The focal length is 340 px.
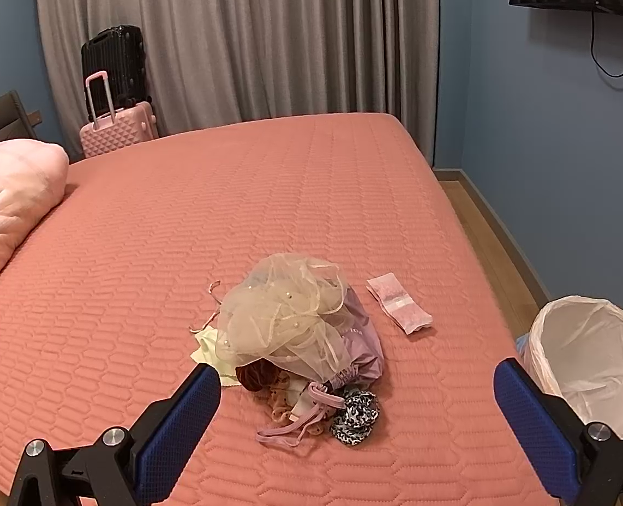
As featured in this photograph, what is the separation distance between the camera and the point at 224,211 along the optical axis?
72.7cm

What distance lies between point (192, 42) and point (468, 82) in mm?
1488

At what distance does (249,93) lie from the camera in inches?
64.01

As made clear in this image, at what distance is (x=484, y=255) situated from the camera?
1.252m

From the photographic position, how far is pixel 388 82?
1.545 meters

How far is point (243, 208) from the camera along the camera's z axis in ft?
2.375

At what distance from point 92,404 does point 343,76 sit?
1.649m

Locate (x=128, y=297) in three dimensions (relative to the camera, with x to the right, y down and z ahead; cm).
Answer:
(-33.0, 7.5, 53.4)

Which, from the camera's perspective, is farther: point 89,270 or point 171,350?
point 89,270

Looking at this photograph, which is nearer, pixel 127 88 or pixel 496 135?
pixel 496 135

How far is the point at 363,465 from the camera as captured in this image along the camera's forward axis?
0.918ft

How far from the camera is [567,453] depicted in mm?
53

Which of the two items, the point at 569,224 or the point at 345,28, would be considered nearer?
the point at 569,224

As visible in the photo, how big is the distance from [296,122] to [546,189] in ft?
3.172

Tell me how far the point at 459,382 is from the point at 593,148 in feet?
2.634

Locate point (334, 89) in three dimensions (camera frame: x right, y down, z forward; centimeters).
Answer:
(9.9, -84.0, 158.3)

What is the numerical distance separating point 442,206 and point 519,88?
32.18 inches

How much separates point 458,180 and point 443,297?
156.8 centimetres

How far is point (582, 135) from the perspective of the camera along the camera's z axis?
68.3cm

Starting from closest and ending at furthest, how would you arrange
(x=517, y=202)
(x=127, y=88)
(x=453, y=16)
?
(x=517, y=202) < (x=453, y=16) < (x=127, y=88)

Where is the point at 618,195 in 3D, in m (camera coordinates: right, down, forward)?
(0.755, -0.158, 0.567)

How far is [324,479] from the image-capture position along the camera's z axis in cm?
27.4

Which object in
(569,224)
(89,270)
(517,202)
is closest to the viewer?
(89,270)
